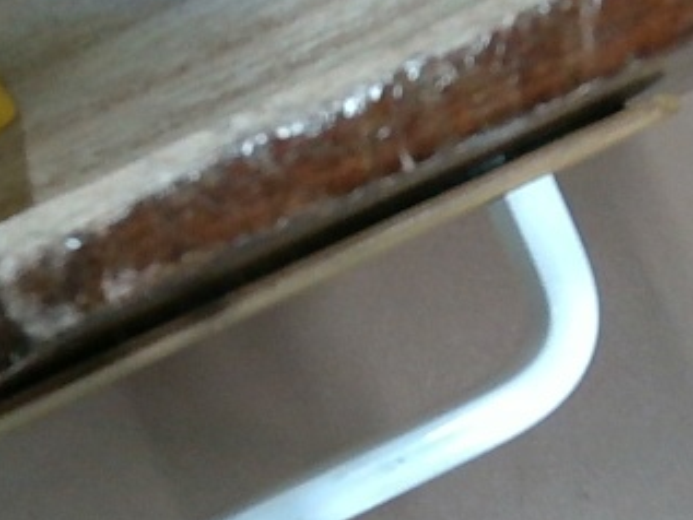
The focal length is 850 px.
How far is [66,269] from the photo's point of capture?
9.1 cm

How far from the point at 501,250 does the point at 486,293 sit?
0.048 ft

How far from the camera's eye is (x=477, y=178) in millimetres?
118

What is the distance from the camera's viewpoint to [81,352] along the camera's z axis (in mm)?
110

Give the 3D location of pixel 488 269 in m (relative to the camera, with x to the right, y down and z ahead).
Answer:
(0.045, 0.004, 0.268)

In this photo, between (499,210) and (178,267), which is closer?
(178,267)

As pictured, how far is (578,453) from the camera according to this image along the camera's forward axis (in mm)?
261

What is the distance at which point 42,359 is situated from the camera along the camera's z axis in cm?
9.9

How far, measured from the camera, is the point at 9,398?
11.5 centimetres

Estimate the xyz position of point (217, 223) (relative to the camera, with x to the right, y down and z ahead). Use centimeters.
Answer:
(-1.4, -0.4, 9.3)

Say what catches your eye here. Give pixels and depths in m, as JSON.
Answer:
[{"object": "handle", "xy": [322, 512], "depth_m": 0.117}]

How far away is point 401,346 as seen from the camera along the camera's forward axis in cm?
26.4

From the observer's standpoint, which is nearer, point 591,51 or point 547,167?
point 591,51

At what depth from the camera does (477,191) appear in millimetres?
120

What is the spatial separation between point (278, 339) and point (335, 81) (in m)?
0.18

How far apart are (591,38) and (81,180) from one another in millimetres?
128

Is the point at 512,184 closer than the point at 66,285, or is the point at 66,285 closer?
the point at 66,285

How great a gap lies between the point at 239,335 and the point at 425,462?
0.15m
